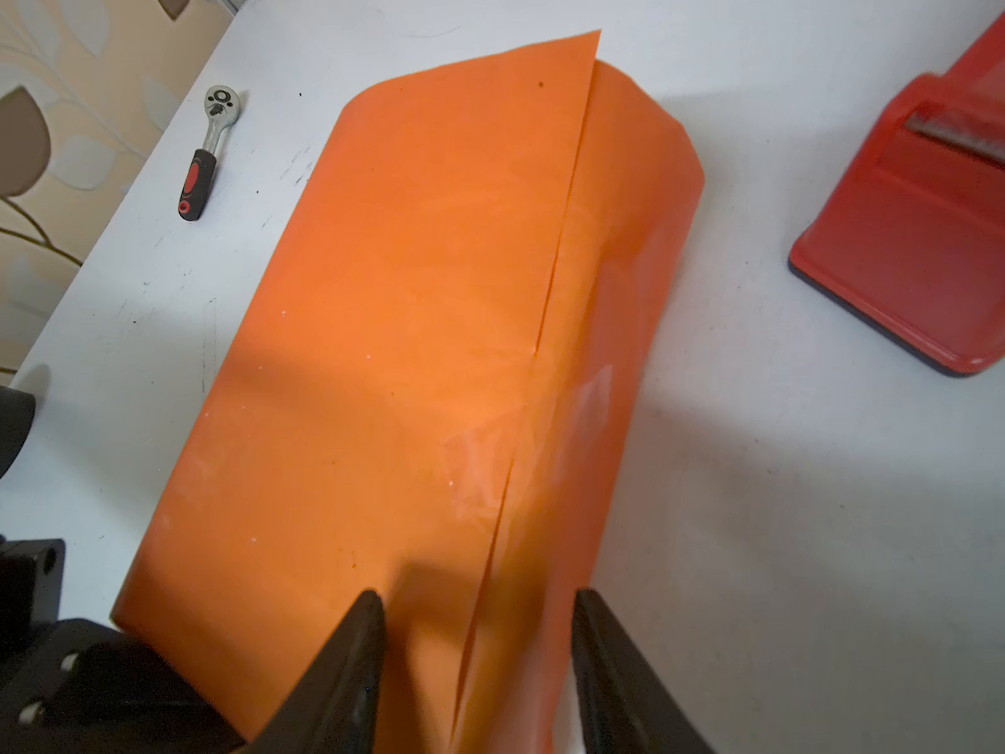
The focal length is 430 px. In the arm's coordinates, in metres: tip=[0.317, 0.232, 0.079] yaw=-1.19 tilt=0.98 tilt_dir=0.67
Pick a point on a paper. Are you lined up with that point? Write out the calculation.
Paper: at (416, 297)
Where the gripper would land, going straight down: (475, 614)
Gap right in the picture ≈ -0.013 m
Gap up in the picture ≈ 0.076 m
Picture right, in the arm's axes = (cos(yaw), sin(yaw)) = (cos(-1.19), sin(-1.19)) = (0.372, -0.928)
Picture up, in the arm's axes = (-sin(yaw), cos(yaw)) = (0.928, 0.372)
Move = gap right × picture right + gap up × picture up = -0.013 × (0.372, -0.928) + 0.076 × (0.928, 0.372) = (0.066, 0.040) m
Target = tip + move = (0.317, 0.232) + (0.066, 0.040) = (0.383, 0.272) m
Length of the move = √(0.066² + 0.040²) = 0.077 m
Lined up (within 0.02 m)? 0.077 ≥ 0.02, so no
